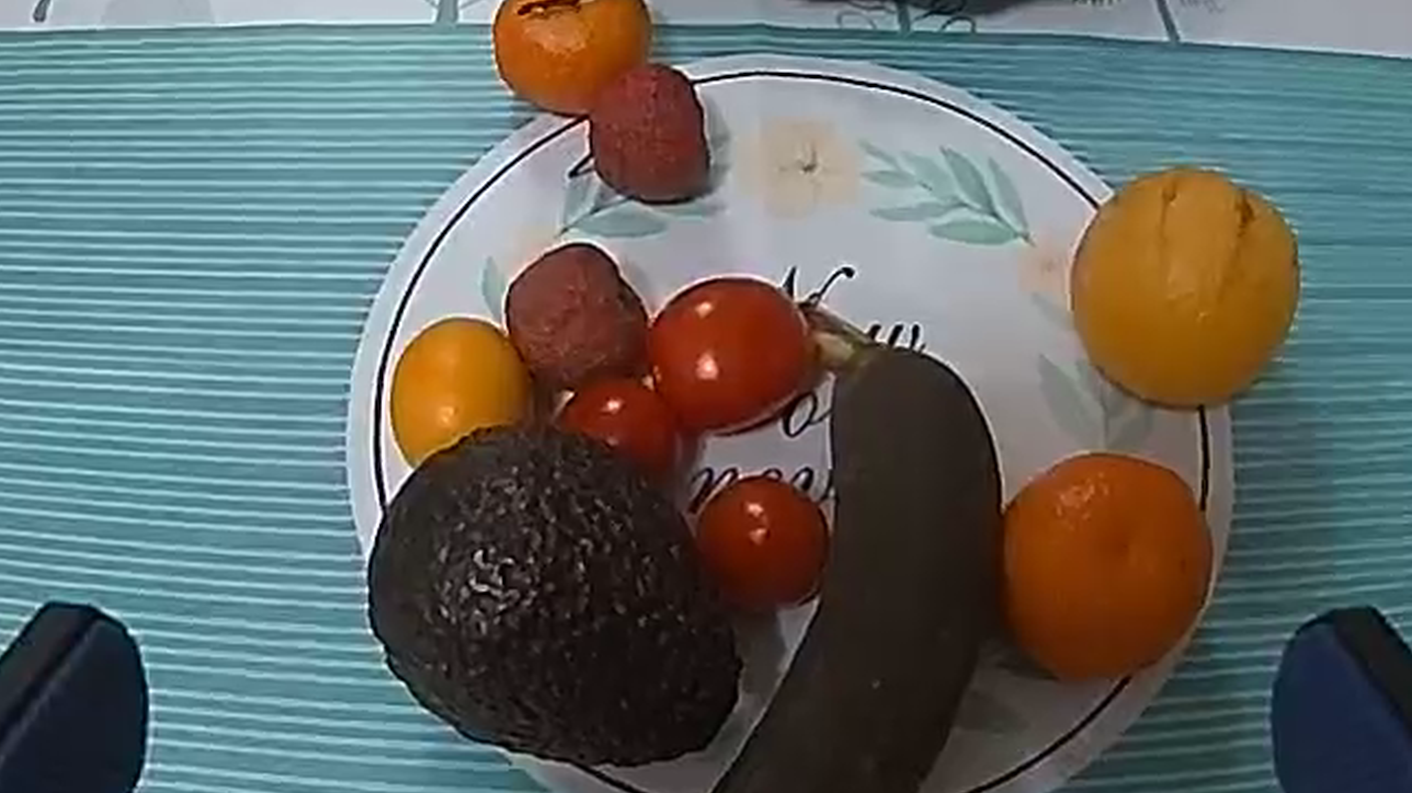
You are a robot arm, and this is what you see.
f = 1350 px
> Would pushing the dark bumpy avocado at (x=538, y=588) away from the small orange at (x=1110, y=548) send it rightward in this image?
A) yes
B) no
B
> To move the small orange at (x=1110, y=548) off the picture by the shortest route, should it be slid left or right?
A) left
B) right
B
